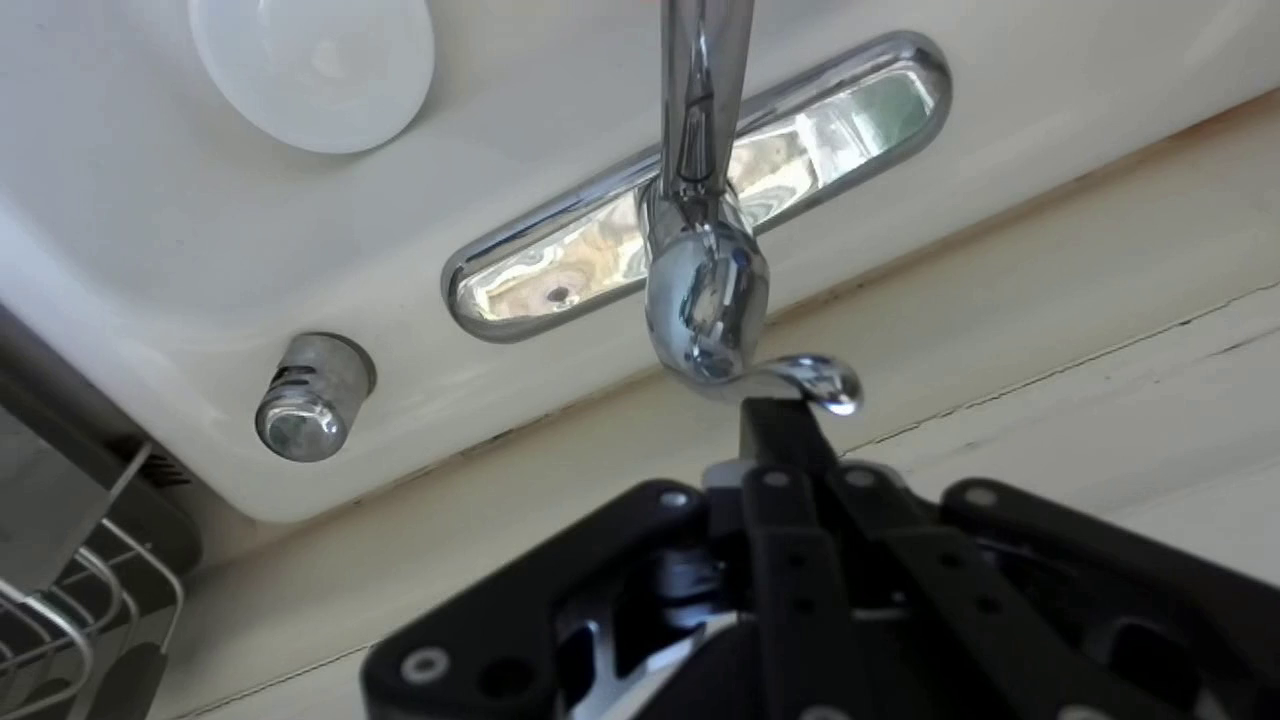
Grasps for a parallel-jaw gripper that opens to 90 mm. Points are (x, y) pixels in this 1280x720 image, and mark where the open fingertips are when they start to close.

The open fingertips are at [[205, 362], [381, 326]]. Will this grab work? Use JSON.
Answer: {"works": false, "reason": "slips"}

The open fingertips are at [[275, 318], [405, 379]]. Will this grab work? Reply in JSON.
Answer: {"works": false, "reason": "slips"}

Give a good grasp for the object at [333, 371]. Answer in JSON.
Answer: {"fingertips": [[254, 361], [379, 419]]}

